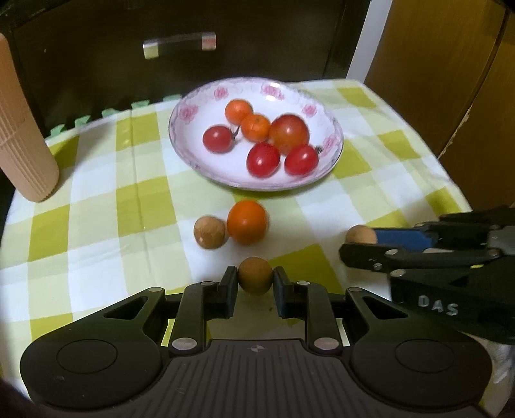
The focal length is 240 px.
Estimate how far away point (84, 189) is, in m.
0.201
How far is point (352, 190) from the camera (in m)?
0.240
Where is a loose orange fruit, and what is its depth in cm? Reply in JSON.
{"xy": [247, 222], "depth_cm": 18.1}
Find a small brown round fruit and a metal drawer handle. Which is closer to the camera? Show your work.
Small brown round fruit: pixel (255, 273), depth ≈ 14.3 cm
Metal drawer handle: pixel (179, 45), depth ≈ 21.9 cm
Comparison: 14.3 < 21.9
Closer: small brown round fruit
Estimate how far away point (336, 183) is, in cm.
24.2
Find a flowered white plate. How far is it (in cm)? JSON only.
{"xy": [274, 88], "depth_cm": 27.7}
